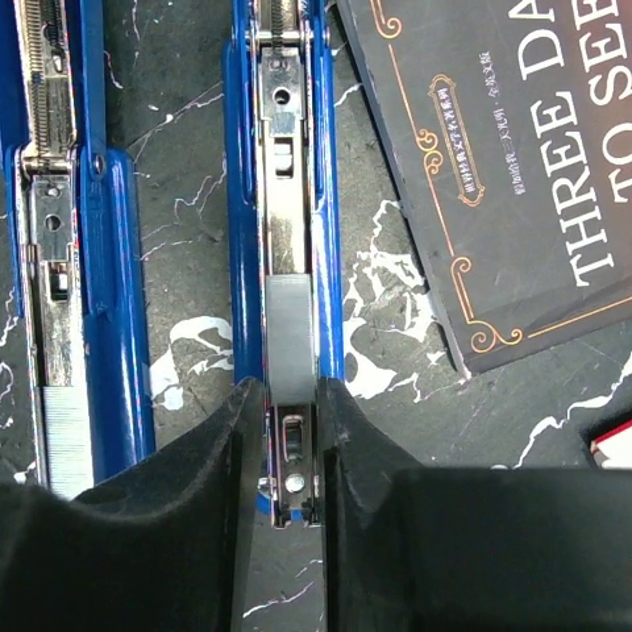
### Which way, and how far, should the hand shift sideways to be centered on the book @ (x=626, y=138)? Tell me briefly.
Roughly 103 mm to the right for the book @ (x=626, y=138).

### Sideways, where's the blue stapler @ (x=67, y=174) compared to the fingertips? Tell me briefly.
57 mm to the left, approximately.

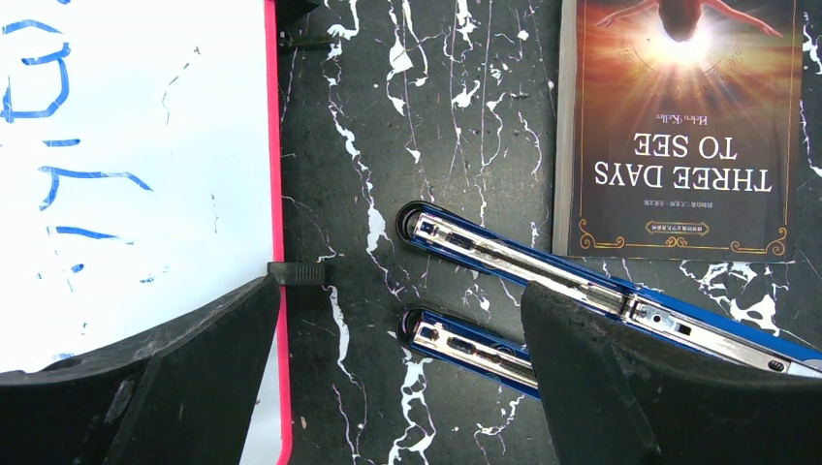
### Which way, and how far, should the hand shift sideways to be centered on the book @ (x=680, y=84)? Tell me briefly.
Roughly 170 mm to the right for the book.

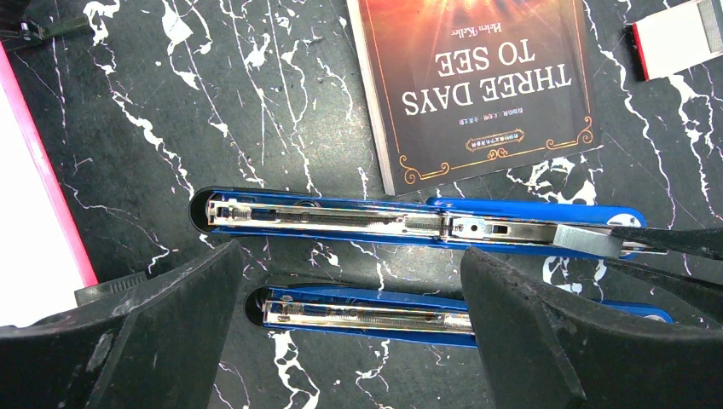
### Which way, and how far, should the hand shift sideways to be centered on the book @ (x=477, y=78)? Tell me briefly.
Roughly 76 mm to the right for the book @ (x=477, y=78).

